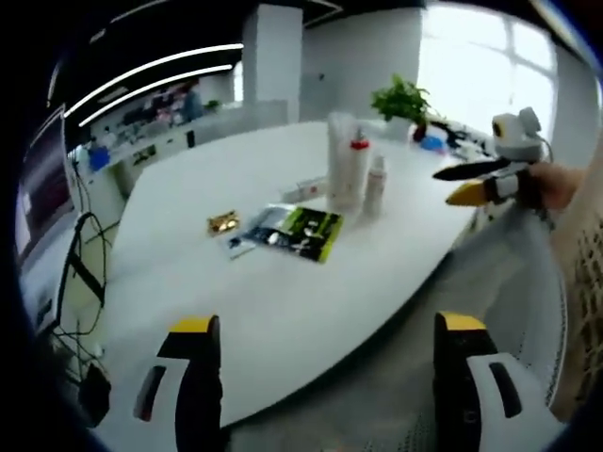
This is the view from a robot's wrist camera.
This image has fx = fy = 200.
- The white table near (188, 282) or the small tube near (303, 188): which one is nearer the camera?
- the white table
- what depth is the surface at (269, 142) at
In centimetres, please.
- 79.4 cm
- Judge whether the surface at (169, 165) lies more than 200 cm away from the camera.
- no
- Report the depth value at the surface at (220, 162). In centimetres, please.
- 62.3 cm
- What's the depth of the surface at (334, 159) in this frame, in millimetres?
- 322 mm
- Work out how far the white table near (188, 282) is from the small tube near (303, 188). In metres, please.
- 0.283 m
